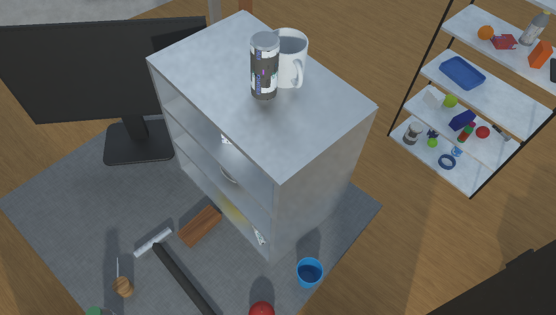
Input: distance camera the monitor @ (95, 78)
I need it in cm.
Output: 96.9 cm
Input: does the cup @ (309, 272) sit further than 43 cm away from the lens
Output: Yes
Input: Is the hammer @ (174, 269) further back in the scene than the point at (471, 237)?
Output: No
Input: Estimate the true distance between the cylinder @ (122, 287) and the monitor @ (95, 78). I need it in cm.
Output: 53.7 cm
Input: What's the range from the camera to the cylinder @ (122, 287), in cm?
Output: 90.8 cm
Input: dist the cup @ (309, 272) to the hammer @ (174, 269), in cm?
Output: 35.5 cm
